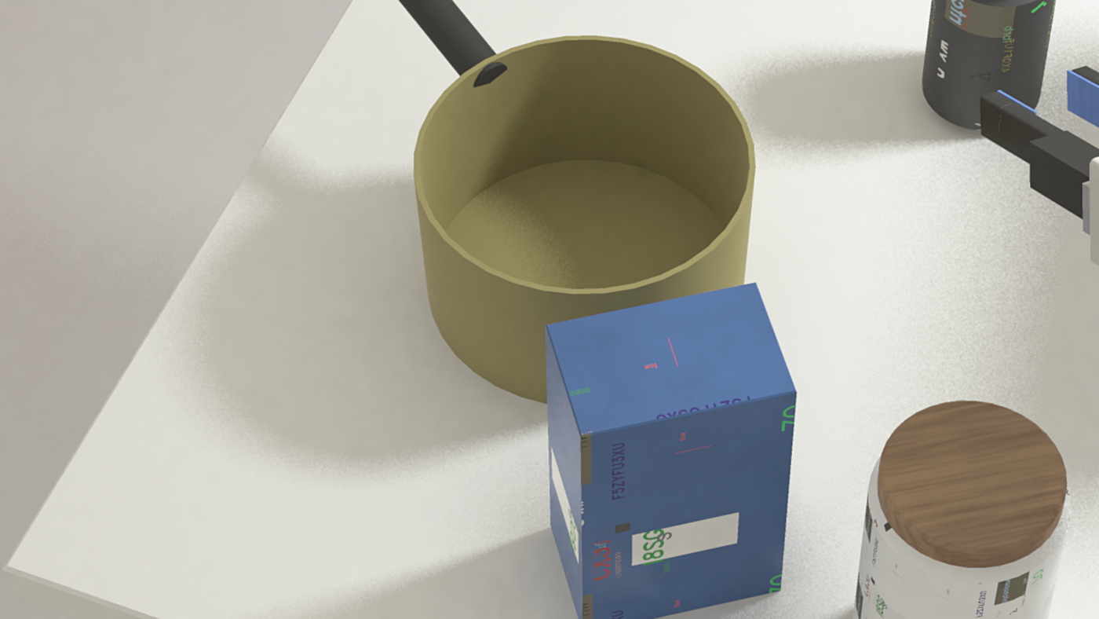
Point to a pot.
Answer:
(571, 188)

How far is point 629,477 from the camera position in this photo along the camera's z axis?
135.3 cm

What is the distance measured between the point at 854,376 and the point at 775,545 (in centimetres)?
14.5

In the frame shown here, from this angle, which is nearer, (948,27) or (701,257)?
(701,257)

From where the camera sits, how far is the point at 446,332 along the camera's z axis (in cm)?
154.8

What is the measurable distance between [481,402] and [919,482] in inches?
11.52

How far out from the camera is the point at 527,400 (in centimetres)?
153.3

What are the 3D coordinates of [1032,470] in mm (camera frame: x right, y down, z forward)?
(210, 70, 1319)

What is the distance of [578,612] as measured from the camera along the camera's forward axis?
1.446 meters

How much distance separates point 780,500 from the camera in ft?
4.585

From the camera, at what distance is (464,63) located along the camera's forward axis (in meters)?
1.552

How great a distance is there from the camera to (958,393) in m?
1.532

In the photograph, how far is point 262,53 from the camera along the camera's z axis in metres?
2.748

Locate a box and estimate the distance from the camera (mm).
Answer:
(669, 454), 1347 mm

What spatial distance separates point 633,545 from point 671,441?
0.256ft

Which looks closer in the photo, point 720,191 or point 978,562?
point 978,562

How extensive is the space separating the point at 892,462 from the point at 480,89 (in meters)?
0.348

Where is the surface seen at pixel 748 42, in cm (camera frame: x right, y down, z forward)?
(11.0, -14.8, 168.3)

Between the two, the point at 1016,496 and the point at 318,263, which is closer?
the point at 1016,496
